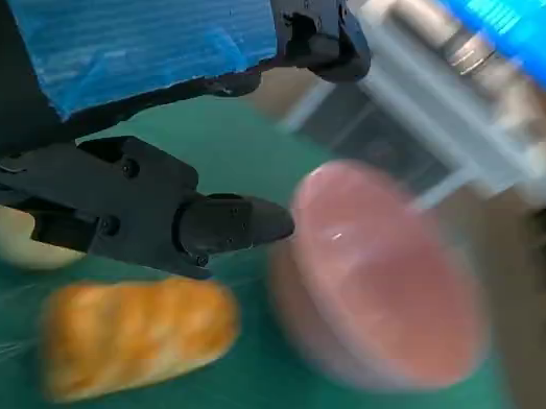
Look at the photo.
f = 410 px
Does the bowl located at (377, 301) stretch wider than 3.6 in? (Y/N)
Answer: Y
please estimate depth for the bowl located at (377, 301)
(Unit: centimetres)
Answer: 40 cm
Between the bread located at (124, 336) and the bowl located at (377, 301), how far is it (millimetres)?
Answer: 253 mm
